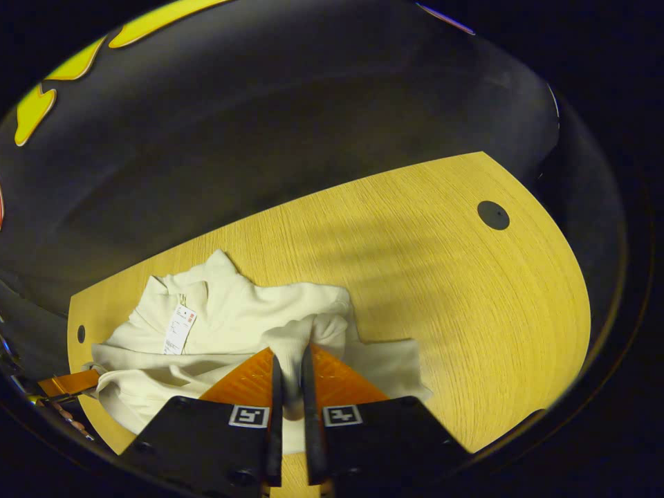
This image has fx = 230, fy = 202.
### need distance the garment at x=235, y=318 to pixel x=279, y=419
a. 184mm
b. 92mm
a. 184mm

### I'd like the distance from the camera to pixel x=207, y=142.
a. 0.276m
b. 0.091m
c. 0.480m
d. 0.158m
d. 0.158m

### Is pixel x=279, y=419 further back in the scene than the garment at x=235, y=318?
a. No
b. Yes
a. No

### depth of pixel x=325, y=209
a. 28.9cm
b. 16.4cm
a. 28.9cm

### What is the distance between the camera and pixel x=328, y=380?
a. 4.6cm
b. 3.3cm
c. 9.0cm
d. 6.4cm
c. 9.0cm

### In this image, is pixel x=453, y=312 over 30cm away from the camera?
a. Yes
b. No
b. No

